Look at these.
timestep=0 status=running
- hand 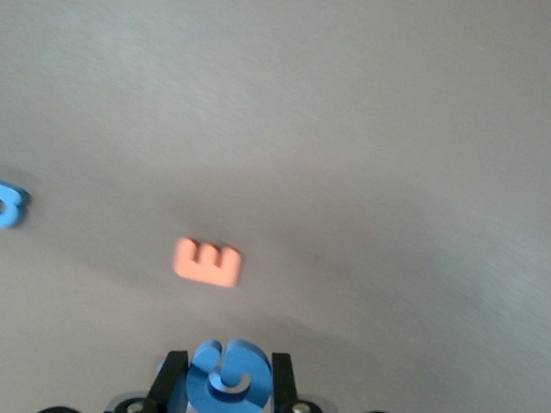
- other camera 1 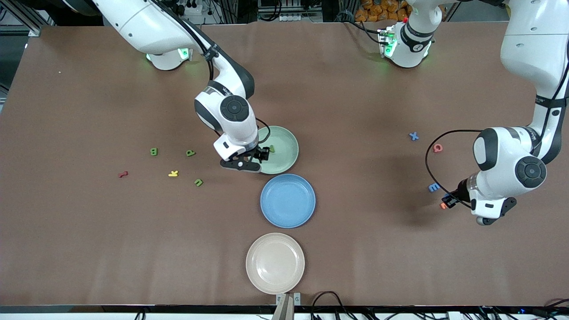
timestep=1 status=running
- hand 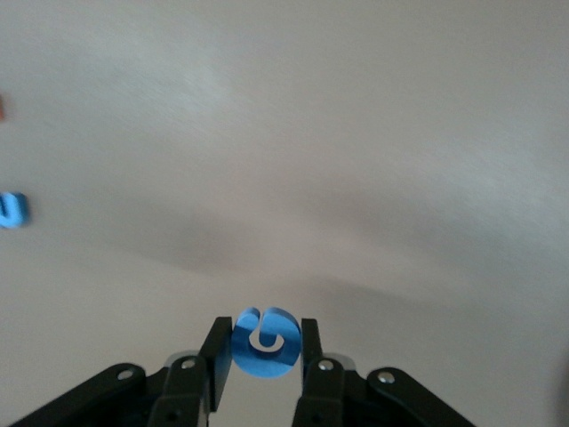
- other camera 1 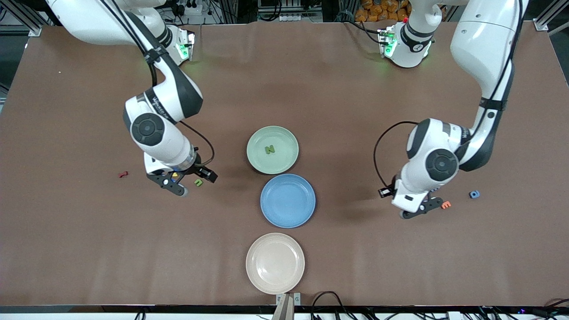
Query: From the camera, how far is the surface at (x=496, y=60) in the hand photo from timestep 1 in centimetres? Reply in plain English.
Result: Close to 21.4 centimetres.
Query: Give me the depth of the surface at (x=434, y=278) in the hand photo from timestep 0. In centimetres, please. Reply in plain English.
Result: Around 22.4 centimetres.
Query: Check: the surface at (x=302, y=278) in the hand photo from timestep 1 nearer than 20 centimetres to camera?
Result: nope
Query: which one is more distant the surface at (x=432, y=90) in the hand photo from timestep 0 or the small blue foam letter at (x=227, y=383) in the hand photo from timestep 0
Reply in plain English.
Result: The surface at (x=432, y=90) in the hand photo from timestep 0.
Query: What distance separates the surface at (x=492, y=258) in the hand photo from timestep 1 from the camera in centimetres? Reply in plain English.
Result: It's roughly 24.0 centimetres from the lens.
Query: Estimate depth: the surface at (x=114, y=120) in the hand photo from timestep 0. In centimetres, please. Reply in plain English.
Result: About 21.4 centimetres.
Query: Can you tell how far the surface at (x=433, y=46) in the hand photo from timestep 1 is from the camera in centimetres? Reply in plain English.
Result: About 21.5 centimetres.
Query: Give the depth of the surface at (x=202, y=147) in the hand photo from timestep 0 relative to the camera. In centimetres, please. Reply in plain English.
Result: Its depth is about 21.6 centimetres.
